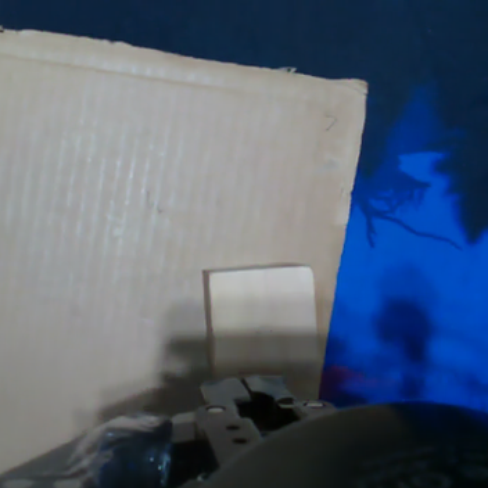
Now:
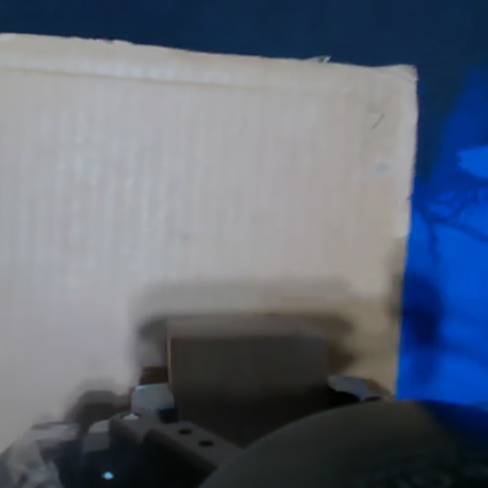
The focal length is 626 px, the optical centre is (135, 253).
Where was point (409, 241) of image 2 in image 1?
[347, 230]
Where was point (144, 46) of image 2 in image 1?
[142, 48]
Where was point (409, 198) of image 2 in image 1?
[351, 192]
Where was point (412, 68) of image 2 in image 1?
[364, 82]
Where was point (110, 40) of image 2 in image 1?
[113, 41]
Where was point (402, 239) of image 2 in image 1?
[342, 227]
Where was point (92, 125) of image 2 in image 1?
[92, 111]
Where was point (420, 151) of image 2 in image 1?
[367, 154]
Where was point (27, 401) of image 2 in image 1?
[20, 335]
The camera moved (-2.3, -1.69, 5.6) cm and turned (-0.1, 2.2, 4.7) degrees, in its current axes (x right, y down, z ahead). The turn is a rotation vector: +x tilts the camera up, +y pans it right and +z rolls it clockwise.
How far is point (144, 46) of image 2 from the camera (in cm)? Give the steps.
Match in image 1: (142, 48)
Lens distortion: small
With the camera's turn undone = (142, 48) rotated by (0.1, -2.2, -4.7) degrees = (101, 48)
Parallax in x = 101 − 144 = -43 px
Pixels from centre = 101 − 135 = -34 px
Depth = (focal length × move right − pixels from centre × move ahead) ÷ parallax = (626 × (-2.3) − (-34) × 5.6) ÷ (-43) = (-1439.8 − (-190.4)) ÷ (-43) = -1249.4 ÷ (-43) = 29.1 cm
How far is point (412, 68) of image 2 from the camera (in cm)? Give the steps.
Match in image 1: (364, 82)
Lens distortion: small
With the camera's turn undone = (364, 82) rotated by (0.1, -2.2, -4.7) degrees = (323, 66)
Parallax in x = 323 − 412 = -89 px
Pixels from centre = 323 − 135 = 188 px
Depth = (focal length × move right − pixels from centre × move ahead) ÷ parallax = (626 × (-2.3) − 188 × 5.6) ÷ (-89) = (-1439.8 − 1052.8) ÷ (-89) = -2492.6 ÷ (-89) = 28.0 cm
